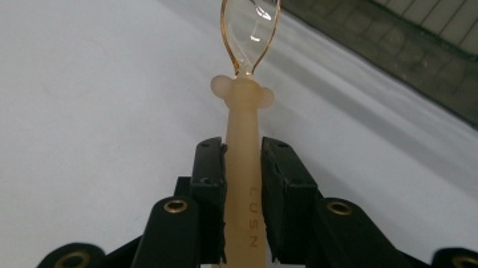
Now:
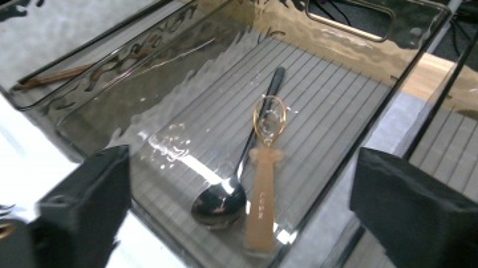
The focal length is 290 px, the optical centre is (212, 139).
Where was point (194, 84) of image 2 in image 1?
out of view
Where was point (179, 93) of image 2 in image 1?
out of view
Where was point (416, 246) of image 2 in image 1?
on the gripper
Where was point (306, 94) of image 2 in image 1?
out of view
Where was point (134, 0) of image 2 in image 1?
out of view
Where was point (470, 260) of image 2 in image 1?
on the gripper
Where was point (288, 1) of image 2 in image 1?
out of view
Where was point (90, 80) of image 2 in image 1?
out of view
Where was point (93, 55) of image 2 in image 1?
out of view
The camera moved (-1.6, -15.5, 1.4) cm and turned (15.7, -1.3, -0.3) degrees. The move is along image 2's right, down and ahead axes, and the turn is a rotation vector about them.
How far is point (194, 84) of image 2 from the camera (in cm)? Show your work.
Match in image 1: out of view, so can't triangulate
Estimated depth ≈ 28.8 cm
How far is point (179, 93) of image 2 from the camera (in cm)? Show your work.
Match in image 1: out of view, so can't triangulate
Estimated depth ≈ 28.1 cm
